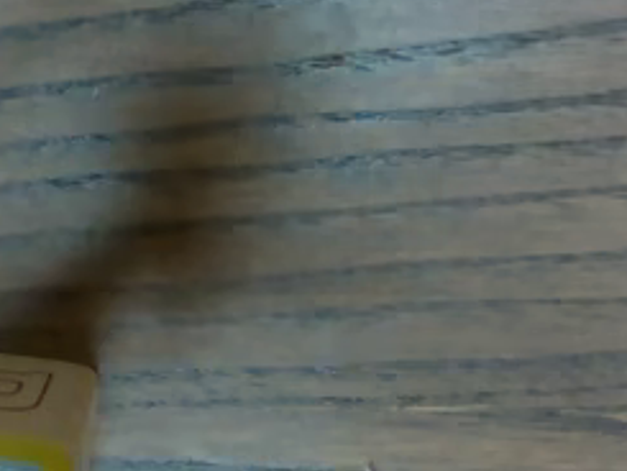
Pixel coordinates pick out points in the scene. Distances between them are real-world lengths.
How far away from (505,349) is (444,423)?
0.01 meters

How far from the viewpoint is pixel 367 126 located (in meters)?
0.13

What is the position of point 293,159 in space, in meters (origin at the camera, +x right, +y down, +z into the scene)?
(-0.003, -0.011, 0.125)

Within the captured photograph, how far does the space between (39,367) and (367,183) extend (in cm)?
5.6

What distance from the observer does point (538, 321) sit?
135mm

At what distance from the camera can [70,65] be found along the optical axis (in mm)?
118

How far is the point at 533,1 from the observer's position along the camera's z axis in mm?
127

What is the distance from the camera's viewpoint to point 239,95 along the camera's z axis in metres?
0.12

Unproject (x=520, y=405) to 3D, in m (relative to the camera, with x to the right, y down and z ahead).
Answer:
(0.032, 0.027, 0.137)

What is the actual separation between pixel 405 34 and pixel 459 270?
3.5 centimetres

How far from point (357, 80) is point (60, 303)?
0.180 feet

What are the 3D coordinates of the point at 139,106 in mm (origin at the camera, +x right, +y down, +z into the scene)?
(-26, -19, 121)

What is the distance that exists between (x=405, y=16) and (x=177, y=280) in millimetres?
50

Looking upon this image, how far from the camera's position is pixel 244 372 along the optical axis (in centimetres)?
12.9

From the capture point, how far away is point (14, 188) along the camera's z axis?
120mm

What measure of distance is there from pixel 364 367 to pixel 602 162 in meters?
0.05

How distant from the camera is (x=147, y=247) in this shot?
12.4 cm

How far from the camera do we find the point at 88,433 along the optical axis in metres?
0.12
